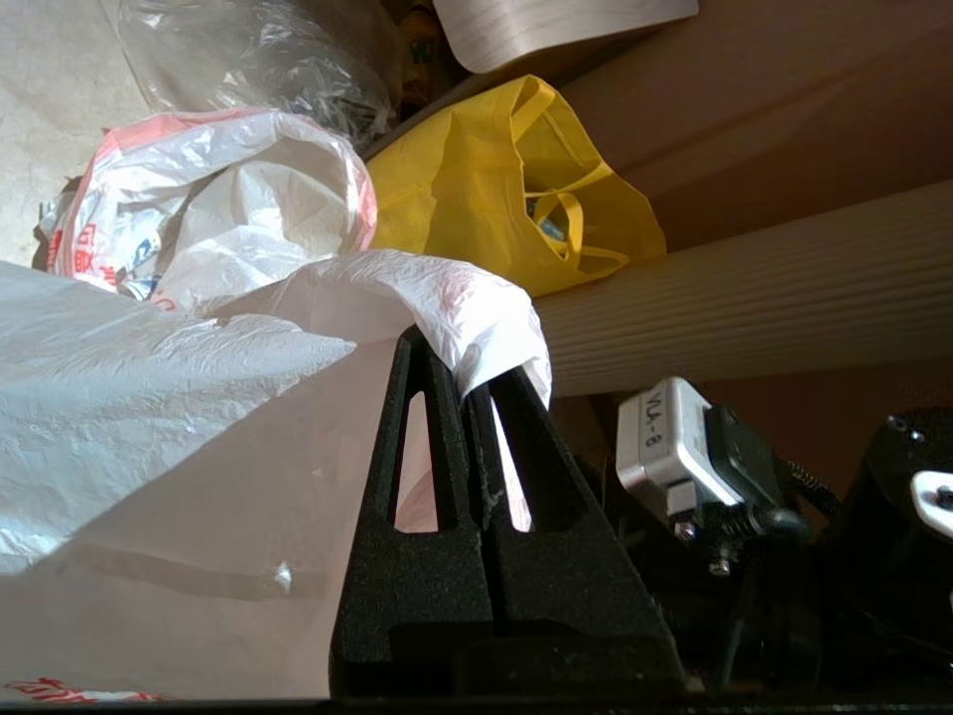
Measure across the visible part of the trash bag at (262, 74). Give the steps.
Physical span: about 34.8 cm
Endpoints: (134, 74), (403, 74)
Apparent span = 403 - 134 = 269 px
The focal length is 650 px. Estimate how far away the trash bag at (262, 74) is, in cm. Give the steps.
Depth = focal length * physical span / apparent span = 650 * 34.8 / 269 = 84.1 cm
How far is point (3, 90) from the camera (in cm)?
72.3
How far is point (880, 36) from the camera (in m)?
0.666
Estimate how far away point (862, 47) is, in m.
0.681
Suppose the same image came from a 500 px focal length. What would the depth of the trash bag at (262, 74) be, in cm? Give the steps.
Depth = focal length * physical span / apparent span = 500 * 34.8 / 269 = 64.7 cm
